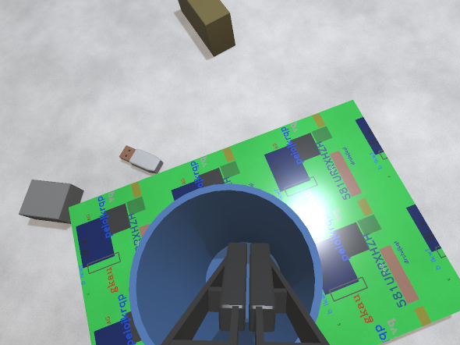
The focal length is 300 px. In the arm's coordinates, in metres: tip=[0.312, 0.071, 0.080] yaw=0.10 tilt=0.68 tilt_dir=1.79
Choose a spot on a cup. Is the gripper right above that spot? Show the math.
Cup: at (200, 249)
Going straight down, the gripper lands at: (261, 269)
Gap right in the picture ≈ -0.034 m
Gap up in the picture ≈ 0.009 m
Picture right, in the arm's axes = (cos(yaw), sin(yaw)) = (cos(0.10), sin(0.10)) = (0.995, 0.100)
Picture up, in the arm's axes = (-sin(yaw), cos(yaw)) = (-0.100, 0.995)
Move = gap right * picture right + gap up * picture up = -0.034 * (0.995, 0.100) + 0.009 * (-0.100, 0.995) = (-0.035, 0.006) m
Goal = tip + move = (0.312, 0.071) + (-0.035, 0.006) = (0.277, 0.077) m
Distance to move = sqrt((-0.035)^2 + 0.006^2) = 0.036 m
Lined up (within 0.02 m)? 0.036 >= 0.02, so no
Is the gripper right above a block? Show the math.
Block: at (50, 200)
Going straight down, the gripper lands at: (261, 269)
Gap right in the picture ≈ -0.167 m
Gap up in the picture ≈ 0.050 m
Picture right, in the arm's axes = (cos(yaw), sin(yaw)) = (cos(0.10), sin(0.10)) = (0.995, 0.100)
Picture up, in the arm's axes = (-sin(yaw), cos(yaw)) = (-0.100, 0.995)
Move = gap right * picture right + gap up * picture up = -0.167 * (0.995, 0.100) + 0.050 * (-0.100, 0.995) = (-0.171, 0.033) m
Goal = tip + move = (0.312, 0.071) + (-0.171, 0.033) = (0.141, 0.104) m
Distance to move = sqrt((-0.171)^2 + 0.033^2) = 0.174 m
Lined up (within 0.02 m)? 0.174 >= 0.02, so no
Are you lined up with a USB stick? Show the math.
USB stick: at (141, 159)
Going straight down, the gripper lands at: (261, 269)
Gap right in the picture ≈ -0.103 m
Gap up in the picture ≈ 0.089 m
Picture right, in the arm's axes = (cos(yaw), sin(yaw)) = (cos(0.10), sin(0.10)) = (0.995, 0.100)
Picture up, in the arm's axes = (-sin(yaw), cos(yaw)) = (-0.100, 0.995)
Move = gap right * picture right + gap up * picture up = -0.103 * (0.995, 0.100) + 0.089 * (-0.100, 0.995) = (-0.111, 0.078) m
Goal = tip + move = (0.312, 0.071) + (-0.111, 0.078) = (0.201, 0.149) m
Distance to move = sqrt((-0.111)^2 + 0.078^2) = 0.136 m
Lined up (within 0.02 m)? 0.136 >= 0.02, so no
